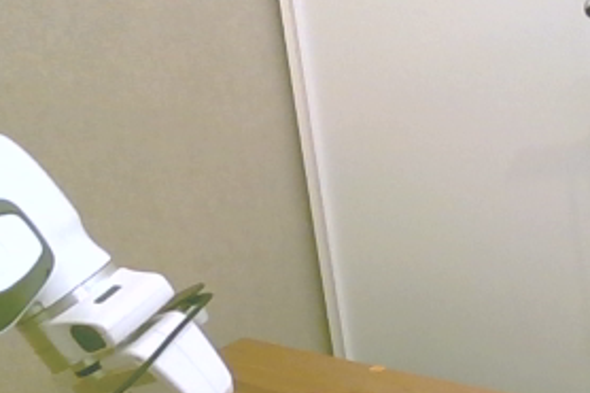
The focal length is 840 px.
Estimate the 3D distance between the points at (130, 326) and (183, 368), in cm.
4.6
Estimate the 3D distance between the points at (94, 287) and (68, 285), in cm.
1.8
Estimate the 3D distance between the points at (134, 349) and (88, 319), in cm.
4.1
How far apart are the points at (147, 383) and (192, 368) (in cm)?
4.7
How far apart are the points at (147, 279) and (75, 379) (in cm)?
13.5
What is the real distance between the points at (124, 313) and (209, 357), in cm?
6.6
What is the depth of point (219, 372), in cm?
59.5
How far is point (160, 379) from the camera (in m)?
0.59
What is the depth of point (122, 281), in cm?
62.0
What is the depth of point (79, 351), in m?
0.60
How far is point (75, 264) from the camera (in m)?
0.61
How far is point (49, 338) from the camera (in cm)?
60.4
